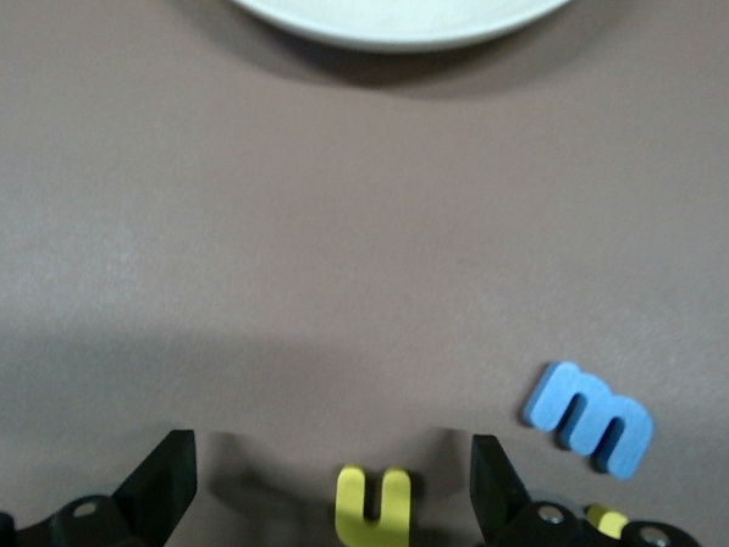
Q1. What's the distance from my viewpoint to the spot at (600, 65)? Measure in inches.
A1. Close to 7.0 in.

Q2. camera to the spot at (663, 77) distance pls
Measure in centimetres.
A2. It's roughly 17.8 cm from the lens.

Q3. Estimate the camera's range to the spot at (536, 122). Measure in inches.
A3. Around 6.9 in.

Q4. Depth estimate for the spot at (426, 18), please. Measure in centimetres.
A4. 17.9 cm, roughly.

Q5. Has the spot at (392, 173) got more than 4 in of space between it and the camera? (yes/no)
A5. yes

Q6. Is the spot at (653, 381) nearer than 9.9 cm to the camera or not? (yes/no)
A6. no

